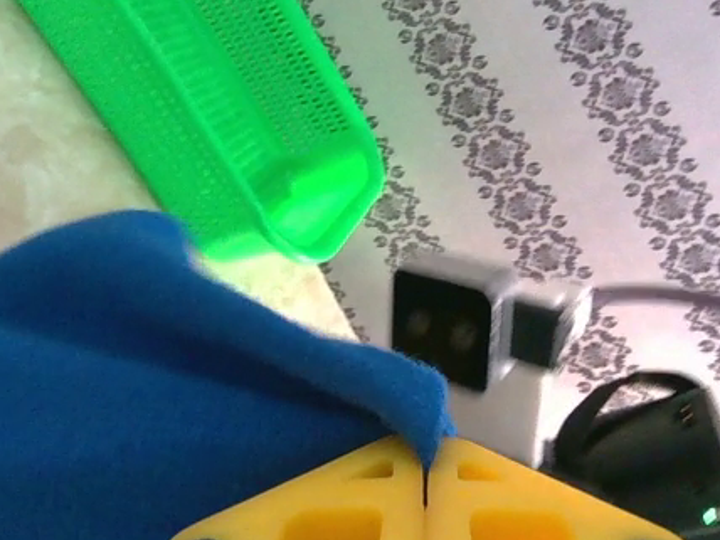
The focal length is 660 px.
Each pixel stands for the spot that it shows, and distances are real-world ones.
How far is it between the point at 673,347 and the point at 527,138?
0.260m

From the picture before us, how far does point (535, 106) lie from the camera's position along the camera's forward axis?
62.8 centimetres

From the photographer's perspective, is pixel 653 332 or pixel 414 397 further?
pixel 653 332

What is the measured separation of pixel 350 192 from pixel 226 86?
0.553 feet

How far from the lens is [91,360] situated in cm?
10.5

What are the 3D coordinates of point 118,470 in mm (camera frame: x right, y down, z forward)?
(-33, 28, 96)

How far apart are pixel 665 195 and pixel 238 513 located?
62.5cm

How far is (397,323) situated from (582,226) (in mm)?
462

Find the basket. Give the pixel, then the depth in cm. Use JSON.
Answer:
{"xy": [179, 7], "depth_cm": 65.6}

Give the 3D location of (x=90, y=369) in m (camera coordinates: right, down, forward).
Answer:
(-0.040, 0.015, 0.103)

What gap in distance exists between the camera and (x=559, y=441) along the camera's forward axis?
298 millimetres

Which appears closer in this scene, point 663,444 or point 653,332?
point 663,444

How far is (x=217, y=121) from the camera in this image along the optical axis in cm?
64.0

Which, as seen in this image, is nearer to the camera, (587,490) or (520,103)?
(587,490)

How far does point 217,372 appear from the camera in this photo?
0.100 meters

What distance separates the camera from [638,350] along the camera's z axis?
2.193 ft

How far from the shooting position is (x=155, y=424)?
0.098m

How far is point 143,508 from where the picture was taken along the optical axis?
0.095 m
